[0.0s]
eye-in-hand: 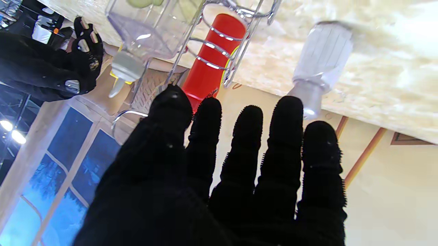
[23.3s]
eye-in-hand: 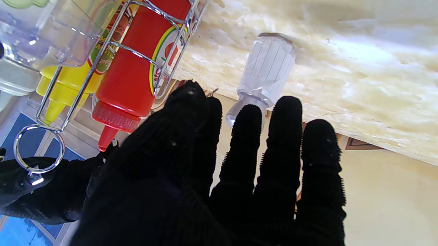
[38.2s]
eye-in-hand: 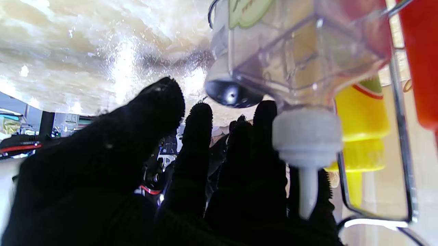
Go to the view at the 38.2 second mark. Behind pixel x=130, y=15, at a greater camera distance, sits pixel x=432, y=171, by 0.091 m.
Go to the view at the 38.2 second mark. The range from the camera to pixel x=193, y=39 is 0.219 m.
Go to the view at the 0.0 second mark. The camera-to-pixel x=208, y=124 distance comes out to 0.121 m.
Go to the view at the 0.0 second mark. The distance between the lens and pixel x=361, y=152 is 0.390 m.
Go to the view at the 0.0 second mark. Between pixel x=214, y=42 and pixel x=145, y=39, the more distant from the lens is pixel x=214, y=42.
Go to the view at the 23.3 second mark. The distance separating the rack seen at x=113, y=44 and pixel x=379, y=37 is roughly 0.200 m.
